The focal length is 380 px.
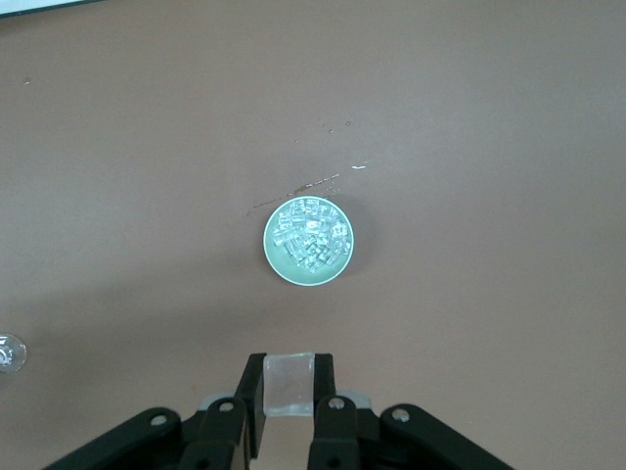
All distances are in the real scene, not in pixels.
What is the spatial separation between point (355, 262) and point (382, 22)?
0.37 meters

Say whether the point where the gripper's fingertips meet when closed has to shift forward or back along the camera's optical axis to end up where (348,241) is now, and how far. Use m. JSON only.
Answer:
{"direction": "forward", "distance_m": 0.407}

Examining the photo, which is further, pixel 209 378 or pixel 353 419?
pixel 209 378

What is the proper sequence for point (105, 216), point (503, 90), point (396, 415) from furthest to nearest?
point (105, 216) → point (503, 90) → point (396, 415)

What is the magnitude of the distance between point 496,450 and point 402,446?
69.0 centimetres

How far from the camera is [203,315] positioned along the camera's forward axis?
0.63m

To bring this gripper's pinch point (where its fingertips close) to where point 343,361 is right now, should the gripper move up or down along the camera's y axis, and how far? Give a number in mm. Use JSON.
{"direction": "down", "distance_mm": 150}

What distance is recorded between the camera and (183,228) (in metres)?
0.62

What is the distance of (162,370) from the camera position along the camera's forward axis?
2.112 feet

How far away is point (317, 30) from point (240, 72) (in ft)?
0.44

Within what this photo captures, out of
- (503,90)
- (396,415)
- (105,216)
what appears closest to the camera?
(396,415)

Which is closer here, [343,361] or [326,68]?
[326,68]

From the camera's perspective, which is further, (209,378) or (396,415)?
(209,378)

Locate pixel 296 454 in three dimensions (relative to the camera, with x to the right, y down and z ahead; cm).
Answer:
(-3.2, 37.9, 65.3)

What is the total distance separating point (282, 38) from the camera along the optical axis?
0.58 m

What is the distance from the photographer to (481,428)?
25.22 inches

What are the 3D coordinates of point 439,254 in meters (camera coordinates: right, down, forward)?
(0.201, 0.028, 0.610)

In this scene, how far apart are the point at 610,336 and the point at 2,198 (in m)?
1.03

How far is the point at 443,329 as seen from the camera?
62.3cm

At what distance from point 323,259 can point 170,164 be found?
0.29m

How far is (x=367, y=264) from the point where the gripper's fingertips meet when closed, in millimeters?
461

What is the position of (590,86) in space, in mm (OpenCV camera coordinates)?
(423, -230, 576)

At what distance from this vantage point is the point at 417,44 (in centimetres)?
57.6

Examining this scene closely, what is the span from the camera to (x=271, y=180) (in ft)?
1.98

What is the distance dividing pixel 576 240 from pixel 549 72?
0.27 m

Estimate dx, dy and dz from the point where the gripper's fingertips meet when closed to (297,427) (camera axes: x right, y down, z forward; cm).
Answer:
(-1.9, 26.8, 48.3)

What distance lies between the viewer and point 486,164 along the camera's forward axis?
593 mm
